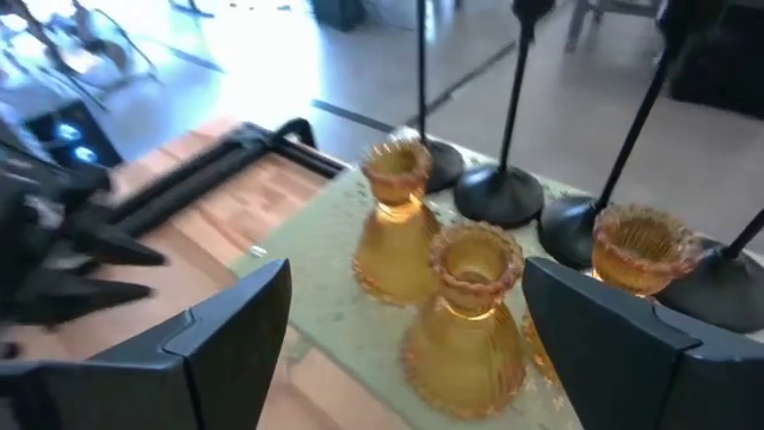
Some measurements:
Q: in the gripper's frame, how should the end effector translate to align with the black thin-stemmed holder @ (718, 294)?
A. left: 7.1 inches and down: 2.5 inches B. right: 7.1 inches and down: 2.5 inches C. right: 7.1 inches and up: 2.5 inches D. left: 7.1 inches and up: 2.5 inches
B

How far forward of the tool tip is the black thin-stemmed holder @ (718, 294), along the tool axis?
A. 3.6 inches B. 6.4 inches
A

